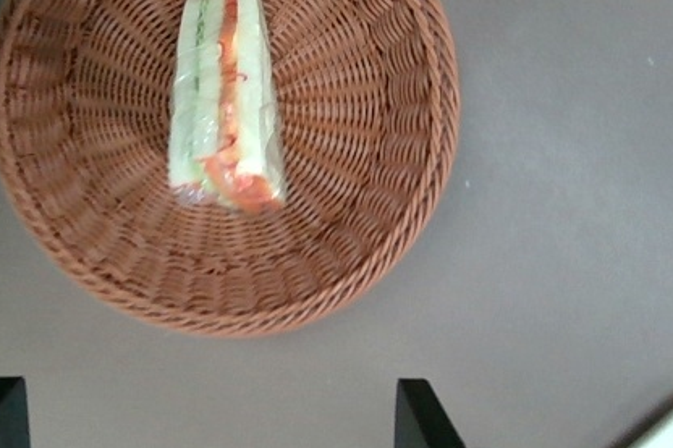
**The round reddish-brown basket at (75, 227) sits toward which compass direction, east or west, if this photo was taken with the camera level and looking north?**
west

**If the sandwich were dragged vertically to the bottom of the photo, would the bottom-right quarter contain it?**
no

